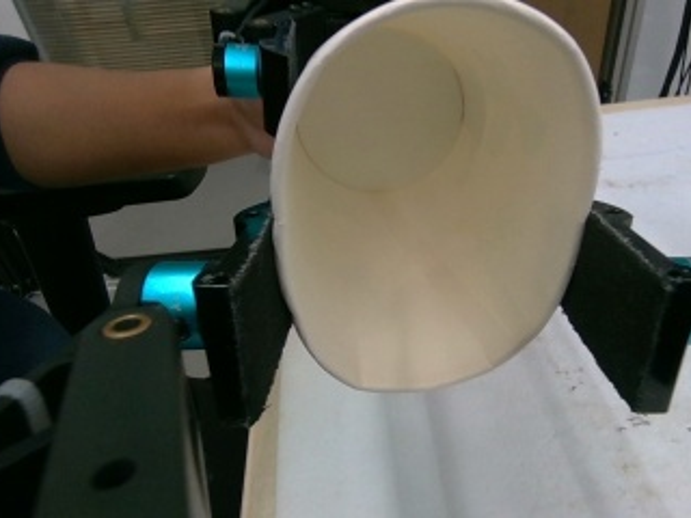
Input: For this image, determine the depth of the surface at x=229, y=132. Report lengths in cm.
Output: 29.9
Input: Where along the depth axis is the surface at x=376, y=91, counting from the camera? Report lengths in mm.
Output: 127
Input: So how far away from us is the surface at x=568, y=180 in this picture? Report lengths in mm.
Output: 96
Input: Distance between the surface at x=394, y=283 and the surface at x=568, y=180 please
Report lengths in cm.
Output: 5.1
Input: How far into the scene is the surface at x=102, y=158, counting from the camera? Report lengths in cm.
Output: 32.8
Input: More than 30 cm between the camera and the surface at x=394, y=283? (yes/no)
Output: no
